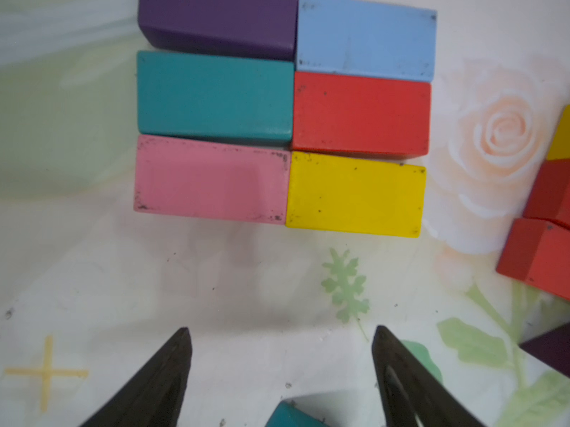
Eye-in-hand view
(1) Report the depth value at the spot at pixel <413, 261>.
Solution: 0.123m
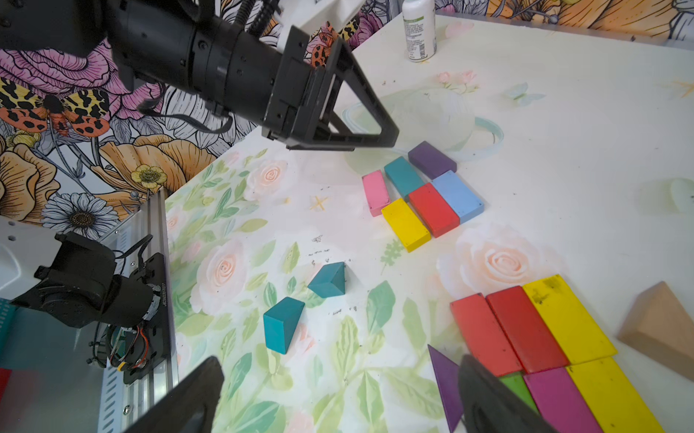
(2) Report the depth value at the spot at pixel <478, 71>.
Solution: 0.408m
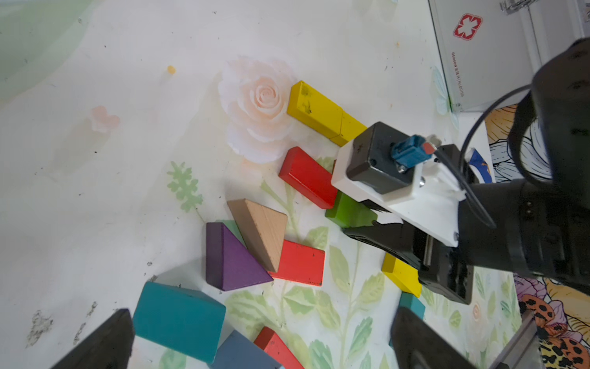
(3) Report the depth value at the spot at pixel <265, 19>.
Solution: 0.255m
